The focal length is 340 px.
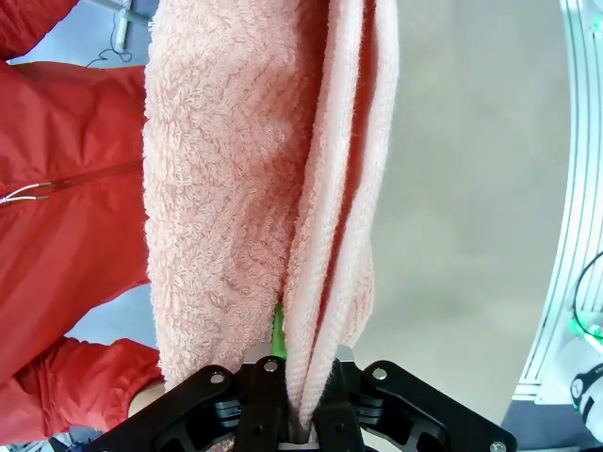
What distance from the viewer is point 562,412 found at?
1.347 metres

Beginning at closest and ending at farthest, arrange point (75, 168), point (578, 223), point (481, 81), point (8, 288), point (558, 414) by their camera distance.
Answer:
point (8, 288) → point (75, 168) → point (481, 81) → point (578, 223) → point (558, 414)

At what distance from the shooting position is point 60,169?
0.330 m

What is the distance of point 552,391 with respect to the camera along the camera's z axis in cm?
57.9

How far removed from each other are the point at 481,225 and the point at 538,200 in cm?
10.1

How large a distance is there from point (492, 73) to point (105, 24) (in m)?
2.210

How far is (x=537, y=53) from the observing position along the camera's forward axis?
0.376 meters

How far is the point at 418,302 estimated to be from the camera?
508 mm

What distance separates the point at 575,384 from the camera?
0.472m

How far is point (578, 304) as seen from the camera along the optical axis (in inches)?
21.26

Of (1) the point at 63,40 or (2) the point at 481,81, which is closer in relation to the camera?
(2) the point at 481,81

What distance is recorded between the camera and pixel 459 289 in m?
0.485

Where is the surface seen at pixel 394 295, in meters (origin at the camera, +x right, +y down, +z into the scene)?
(0.147, 0.100, 0.517)

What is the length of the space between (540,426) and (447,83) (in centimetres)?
204.2

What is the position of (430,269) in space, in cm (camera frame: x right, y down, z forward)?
(19.7, 5.9, 49.3)

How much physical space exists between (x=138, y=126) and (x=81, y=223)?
157mm

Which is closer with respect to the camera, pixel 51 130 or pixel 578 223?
pixel 51 130

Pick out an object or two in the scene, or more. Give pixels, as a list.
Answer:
- towel (274, 217)
